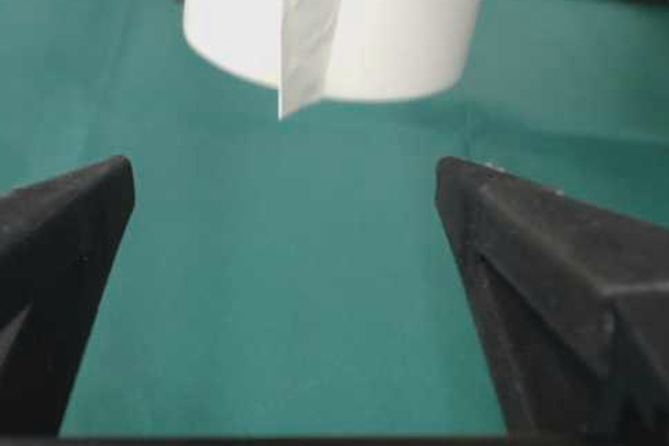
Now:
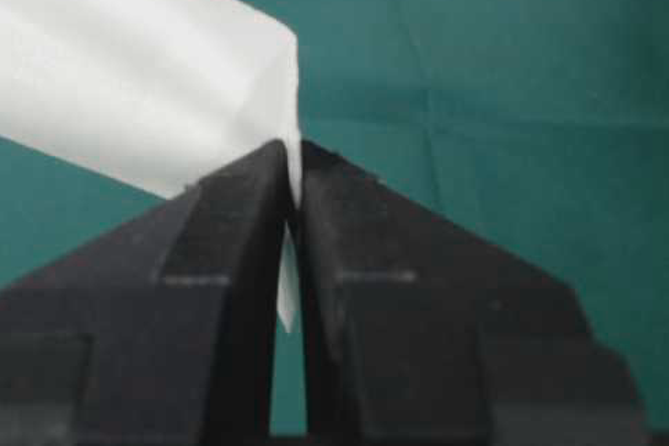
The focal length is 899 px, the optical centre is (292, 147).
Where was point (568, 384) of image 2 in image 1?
on the gripper
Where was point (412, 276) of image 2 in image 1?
on the gripper
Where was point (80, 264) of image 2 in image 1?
on the gripper
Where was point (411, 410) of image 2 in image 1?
on the gripper
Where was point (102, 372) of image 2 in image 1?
on the gripper
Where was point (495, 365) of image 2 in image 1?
on the gripper
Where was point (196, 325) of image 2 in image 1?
on the gripper
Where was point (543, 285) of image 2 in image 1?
on the gripper
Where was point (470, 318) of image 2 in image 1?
on the gripper
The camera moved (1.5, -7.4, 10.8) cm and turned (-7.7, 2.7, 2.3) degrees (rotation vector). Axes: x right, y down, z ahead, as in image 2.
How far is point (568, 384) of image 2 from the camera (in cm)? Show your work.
In image 1: it moves with the camera, so can't triangulate
Depth by eye ~ 7.8 cm
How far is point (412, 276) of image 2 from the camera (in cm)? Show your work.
In image 1: it moves with the camera, so can't triangulate
Depth by eye ~ 9.3 cm
